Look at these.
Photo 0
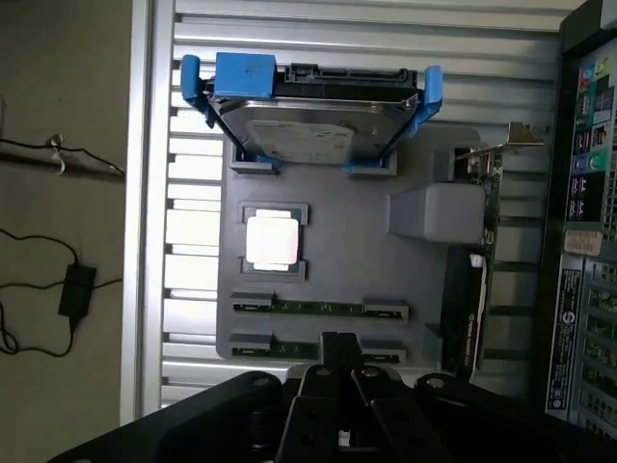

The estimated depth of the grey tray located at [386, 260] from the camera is 13 in.
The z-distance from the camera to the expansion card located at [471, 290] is 10 in.
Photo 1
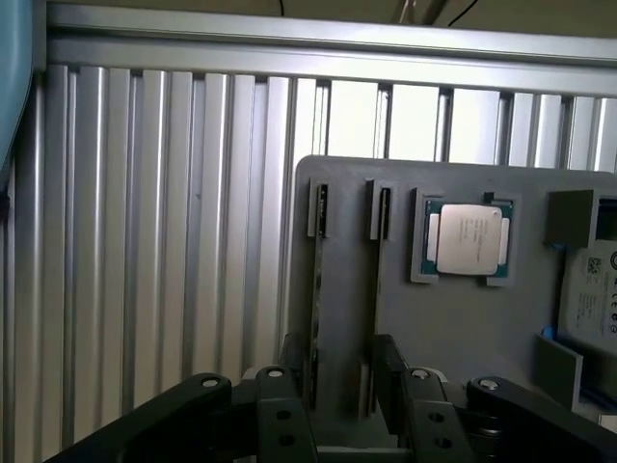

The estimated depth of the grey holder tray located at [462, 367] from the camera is 10 in.
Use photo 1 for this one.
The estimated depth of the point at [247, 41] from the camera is 10 in.
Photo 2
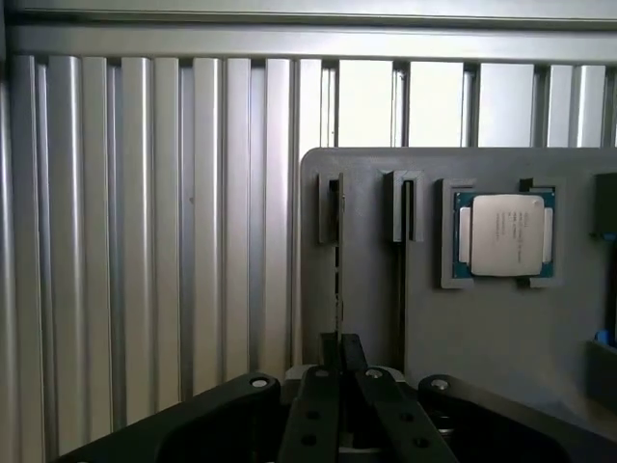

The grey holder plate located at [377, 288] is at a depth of 8 in.
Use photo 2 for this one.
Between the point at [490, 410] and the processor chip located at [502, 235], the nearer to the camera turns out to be the point at [490, 410].
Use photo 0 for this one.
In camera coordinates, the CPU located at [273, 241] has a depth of 12 in.
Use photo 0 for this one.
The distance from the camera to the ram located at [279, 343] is 13 in.
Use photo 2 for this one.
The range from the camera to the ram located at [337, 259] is 8 in.
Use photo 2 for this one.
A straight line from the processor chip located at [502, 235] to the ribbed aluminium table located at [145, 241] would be 8 in long.
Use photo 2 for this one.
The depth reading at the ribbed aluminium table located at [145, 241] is 8 in.
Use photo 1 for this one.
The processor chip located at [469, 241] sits 9 in from the camera.
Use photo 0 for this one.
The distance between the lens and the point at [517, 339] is 13 in.
